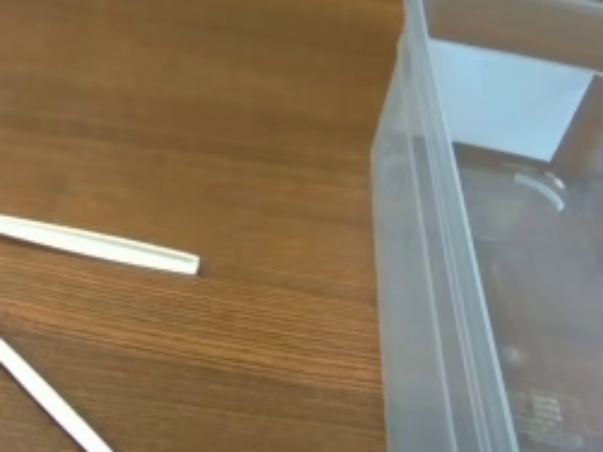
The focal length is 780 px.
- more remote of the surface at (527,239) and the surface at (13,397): The surface at (527,239)
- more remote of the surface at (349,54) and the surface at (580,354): The surface at (349,54)
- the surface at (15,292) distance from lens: 12.0 in
